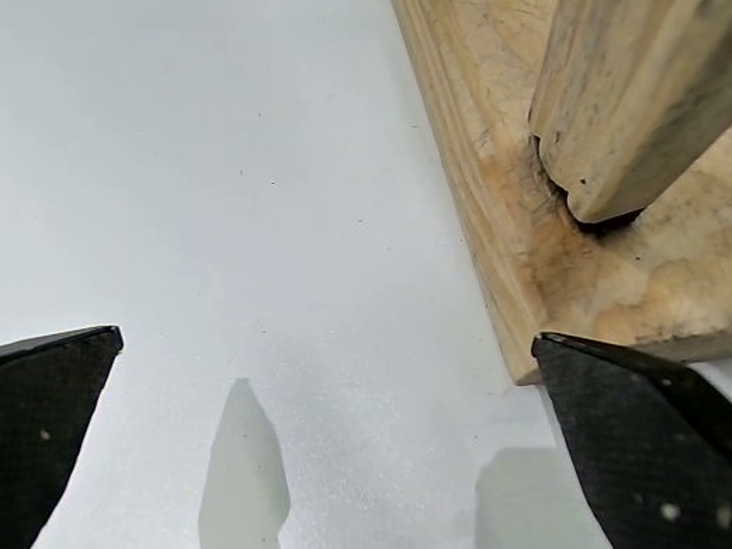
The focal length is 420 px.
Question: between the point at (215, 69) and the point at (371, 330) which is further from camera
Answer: point at (215, 69)

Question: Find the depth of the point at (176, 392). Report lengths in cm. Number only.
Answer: 12.4

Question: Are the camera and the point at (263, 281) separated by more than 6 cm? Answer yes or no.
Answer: Yes

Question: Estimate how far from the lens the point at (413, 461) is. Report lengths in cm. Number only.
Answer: 11.2

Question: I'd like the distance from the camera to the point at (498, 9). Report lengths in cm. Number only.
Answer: 18.1

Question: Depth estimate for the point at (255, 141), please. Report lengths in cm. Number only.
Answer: 17.9

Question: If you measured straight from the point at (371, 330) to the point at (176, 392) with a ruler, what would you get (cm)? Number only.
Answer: 6.3

